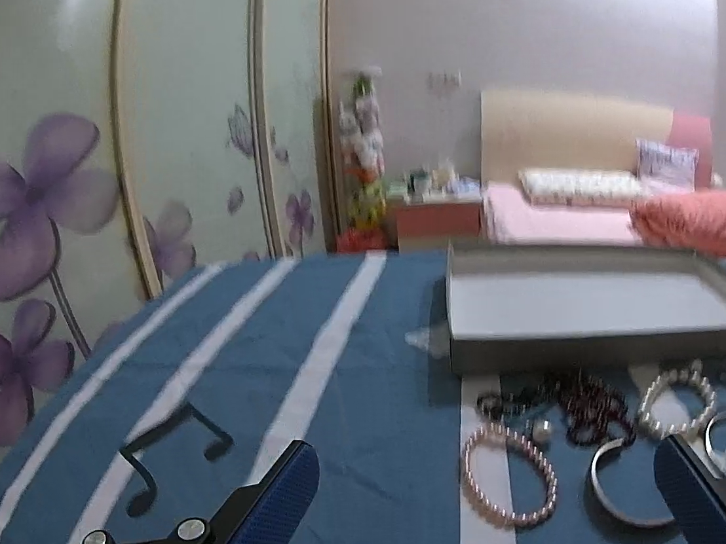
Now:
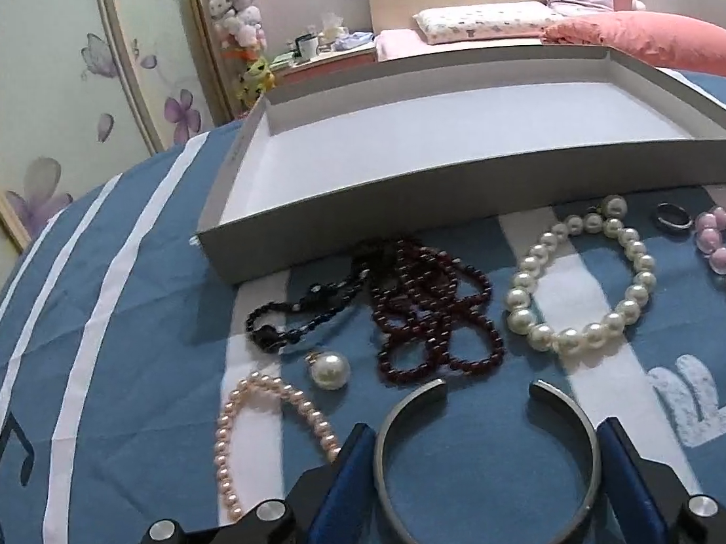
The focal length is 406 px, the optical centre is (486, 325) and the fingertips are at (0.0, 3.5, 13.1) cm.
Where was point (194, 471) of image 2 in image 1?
[440, 475]
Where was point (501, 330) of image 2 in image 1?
[634, 426]
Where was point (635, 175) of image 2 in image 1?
[709, 347]
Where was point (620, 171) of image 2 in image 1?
[701, 345]
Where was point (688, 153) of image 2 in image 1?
out of view
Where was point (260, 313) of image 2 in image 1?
[486, 397]
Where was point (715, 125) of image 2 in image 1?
out of view
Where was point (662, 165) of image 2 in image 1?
out of view
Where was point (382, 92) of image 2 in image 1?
[536, 264]
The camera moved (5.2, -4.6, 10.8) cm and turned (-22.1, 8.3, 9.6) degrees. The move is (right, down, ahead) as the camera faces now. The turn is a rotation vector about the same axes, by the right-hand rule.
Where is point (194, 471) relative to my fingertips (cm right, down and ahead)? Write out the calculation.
Same point in image 1: (440, 475)
Lens distortion: too large to triangulate
Depth ≈ 10.4 cm
Right of the camera ≈ -9.9 cm
Down from the camera ≈ 5.0 cm
Offset = (right, down, depth) − fingertips = (-9.9, 5.0, 10.4) − (0.0, 3.5, 13.1) = (-9.9, 1.5, -2.7) cm
Is that point where the fingertips would close? no
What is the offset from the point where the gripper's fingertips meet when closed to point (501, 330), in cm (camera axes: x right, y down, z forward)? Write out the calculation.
Same point in image 1: (634, 426)
Lens distortion: too large to triangulate
Depth ≈ 13.8 cm
Right of the camera = (x − centre x) × depth / focal length = (501 − 486) × 13.8 / 406 = 0.5 cm
Down from the camera = (y − centre y) × depth / focal length = (330 − 325) × 13.8 / 406 = 0.2 cm
Offset = (right, down, depth) − fingertips = (0.5, 0.2, 13.8) − (0.0, 3.5, 13.1) = (0.5, -3.3, 0.7) cm
Is that point where the fingertips would close? no
